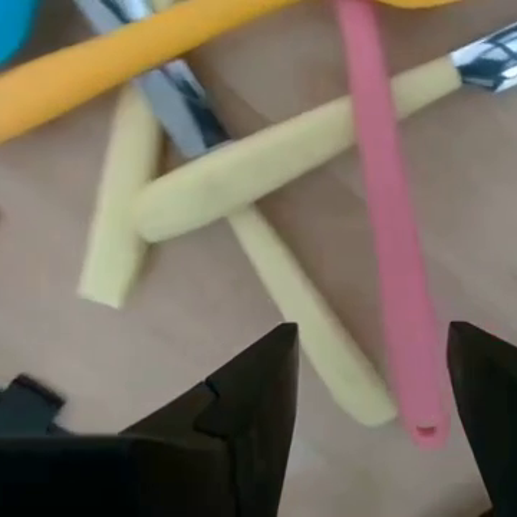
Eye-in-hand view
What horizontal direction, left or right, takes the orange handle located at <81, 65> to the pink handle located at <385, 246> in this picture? right
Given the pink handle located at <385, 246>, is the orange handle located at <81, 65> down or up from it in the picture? up
